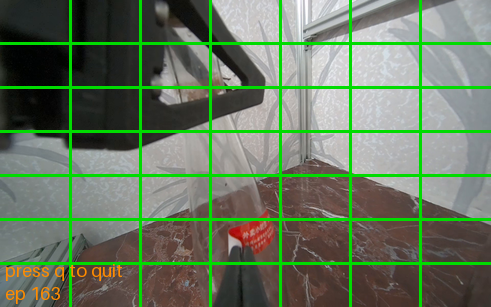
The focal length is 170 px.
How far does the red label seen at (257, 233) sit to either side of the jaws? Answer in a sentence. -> Lining my fingers up with the red label seen at (257, 233) takes a sideways move of 0.4 inches right.
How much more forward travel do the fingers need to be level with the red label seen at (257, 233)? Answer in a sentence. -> The red label seen at (257, 233) lies ahead of the gripper tips, along the gripper axis, by 0.6 inches.
